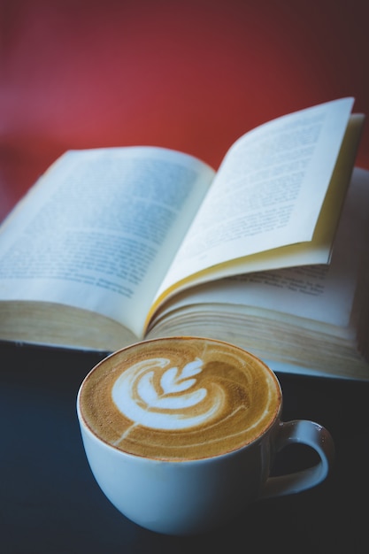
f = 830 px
camera proximity the coffee cup at 190,433 vs the book page at 269,197: the coffee cup
Distance (the white ceramic cup at 201,477, the book page at 269,197): 265 millimetres
the coffee cup at 190,433 to the cup handle at 304,475 dist: 64 millimetres
the white ceramic cup at 201,477 depth: 363 millimetres
depth reading for pixel 322,386: 507 millimetres
the cup handle or pixel 85,302 in front: the cup handle
farther target (pixel 137,324, the latte coffee): pixel 137,324
